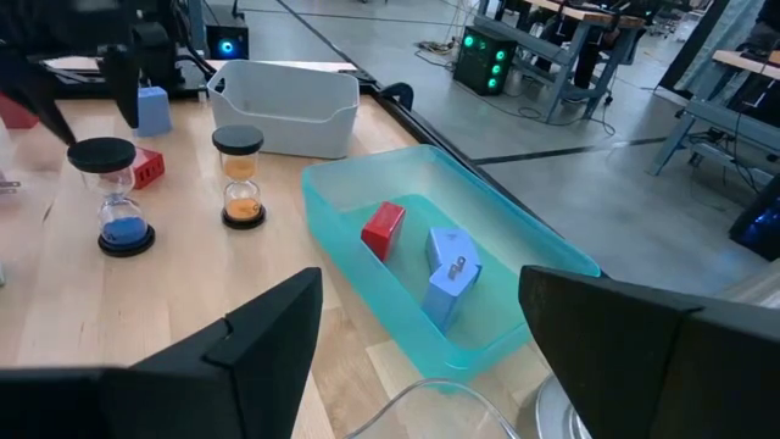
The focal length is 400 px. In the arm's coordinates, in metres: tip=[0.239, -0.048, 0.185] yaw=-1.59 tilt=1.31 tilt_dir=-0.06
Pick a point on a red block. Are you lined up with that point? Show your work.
Red block: pixel (380, 233)
Going straight down, the gripper lands: below the picture
Gap right in the picture ≈ 0.005 m
Gap up in the picture ≈ 0.218 m
Picture right, in the arm's axes = (cos(yaw), sin(yaw)) = (cos(-1.59), sin(-1.59)) = (-0.019, -1.000)
Picture up, in the arm's axes = (-sin(yaw), cos(yaw)) = (1.000, -0.019)
Move = gap right * picture right + gap up * picture up = 0.005 * (-0.019, -1.000) + 0.218 * (1.000, -0.019) = (0.218, -0.009) m
Target = tip + move = (0.239, -0.048) + (0.218, -0.009) = (0.457, -0.057) m
Length of the move = sqrt(0.218^2 + (-0.009)^2) = 0.218 m
Lined up (within 0.02 m)? 0.218 >= 0.02, so no
